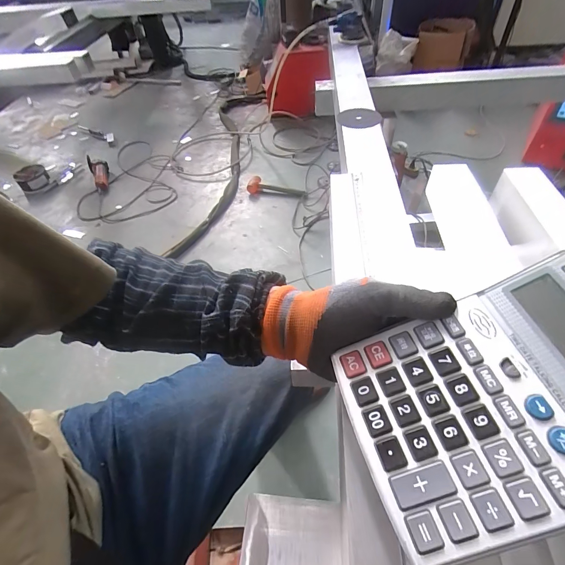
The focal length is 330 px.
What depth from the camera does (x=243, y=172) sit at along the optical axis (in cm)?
167.8

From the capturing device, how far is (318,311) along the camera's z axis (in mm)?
260

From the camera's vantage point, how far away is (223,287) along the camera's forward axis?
0.305 meters

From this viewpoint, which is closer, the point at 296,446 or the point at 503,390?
the point at 503,390

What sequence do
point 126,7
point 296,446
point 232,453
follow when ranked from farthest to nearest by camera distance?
point 126,7
point 296,446
point 232,453

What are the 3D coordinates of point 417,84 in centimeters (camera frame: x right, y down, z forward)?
(54.6, -79.8, 132.8)

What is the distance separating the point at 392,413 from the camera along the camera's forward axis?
0.235 meters

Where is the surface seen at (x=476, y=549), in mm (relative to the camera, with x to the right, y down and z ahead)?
(111, 152, 188)

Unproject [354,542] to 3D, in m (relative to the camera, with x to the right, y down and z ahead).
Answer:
(0.051, 0.184, 0.233)

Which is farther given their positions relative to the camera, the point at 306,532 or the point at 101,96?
the point at 101,96

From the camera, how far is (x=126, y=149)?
1.704 meters

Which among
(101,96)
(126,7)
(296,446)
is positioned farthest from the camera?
(101,96)

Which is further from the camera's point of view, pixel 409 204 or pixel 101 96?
pixel 101 96

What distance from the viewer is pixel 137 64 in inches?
84.36

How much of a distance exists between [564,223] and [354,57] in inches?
44.58

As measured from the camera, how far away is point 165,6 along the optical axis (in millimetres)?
1712

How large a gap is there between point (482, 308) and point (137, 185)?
1.693 meters

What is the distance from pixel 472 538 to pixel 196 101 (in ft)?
8.617

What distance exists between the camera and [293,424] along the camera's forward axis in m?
0.906

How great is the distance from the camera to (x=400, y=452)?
0.221 metres

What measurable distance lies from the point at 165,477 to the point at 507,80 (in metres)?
1.827

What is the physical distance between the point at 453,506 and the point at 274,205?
1412 millimetres

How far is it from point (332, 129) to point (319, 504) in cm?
188.4
